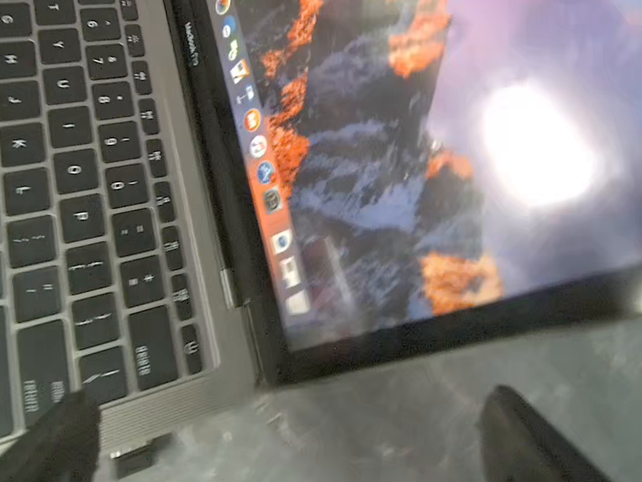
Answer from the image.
Operator: What distance along the pointing axis separates the jaws from the laptop at (202, 101)?
Robot: 13.4 centimetres
Operator: If the end effector should aim straight at the laptop at (202, 101), what in-plane move is needed?
Robot: left by 4.1 centimetres, then up by 2.6 centimetres
